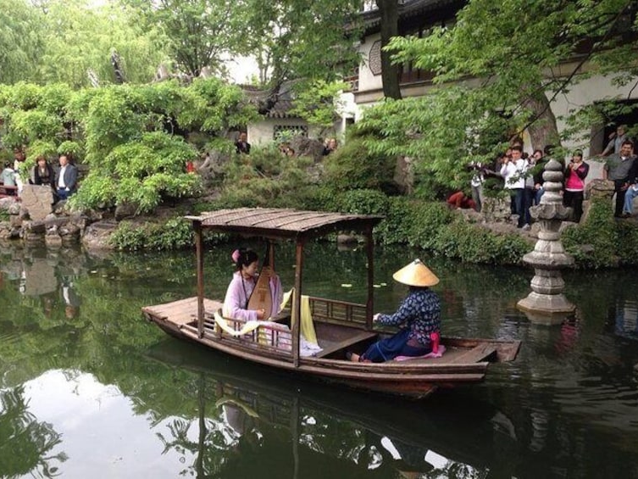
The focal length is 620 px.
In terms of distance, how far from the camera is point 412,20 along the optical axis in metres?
20.7

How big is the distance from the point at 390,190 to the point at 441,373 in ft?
38.3

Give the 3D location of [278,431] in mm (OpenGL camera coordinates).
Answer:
(-400, -1882, -6057)

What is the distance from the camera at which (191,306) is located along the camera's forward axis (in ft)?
28.2

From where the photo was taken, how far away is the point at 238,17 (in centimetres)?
1646

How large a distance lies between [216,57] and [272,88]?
10.5 m

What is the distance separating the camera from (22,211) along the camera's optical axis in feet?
54.4

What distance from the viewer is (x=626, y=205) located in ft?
41.8

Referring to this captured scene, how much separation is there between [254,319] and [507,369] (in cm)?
303

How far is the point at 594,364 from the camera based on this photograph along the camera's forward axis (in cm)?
743

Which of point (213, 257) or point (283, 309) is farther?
point (213, 257)

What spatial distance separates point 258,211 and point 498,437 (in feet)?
12.3

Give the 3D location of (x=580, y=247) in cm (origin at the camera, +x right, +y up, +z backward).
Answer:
(514, -17, -1213)

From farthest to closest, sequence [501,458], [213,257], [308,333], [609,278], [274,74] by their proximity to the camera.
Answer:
[274,74] > [213,257] > [609,278] > [308,333] > [501,458]

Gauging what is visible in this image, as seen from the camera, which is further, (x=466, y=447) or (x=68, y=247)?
(x=68, y=247)

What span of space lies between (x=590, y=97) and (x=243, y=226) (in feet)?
40.0

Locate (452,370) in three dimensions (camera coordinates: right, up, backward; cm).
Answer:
(123, -120, -567)

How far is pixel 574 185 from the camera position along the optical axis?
12658 millimetres

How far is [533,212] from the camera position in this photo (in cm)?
916

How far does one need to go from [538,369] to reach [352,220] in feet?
9.35

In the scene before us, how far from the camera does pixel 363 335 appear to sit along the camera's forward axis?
7229 mm

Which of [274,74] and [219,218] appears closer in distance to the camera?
[219,218]

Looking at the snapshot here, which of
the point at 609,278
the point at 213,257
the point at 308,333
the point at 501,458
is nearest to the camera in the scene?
the point at 501,458
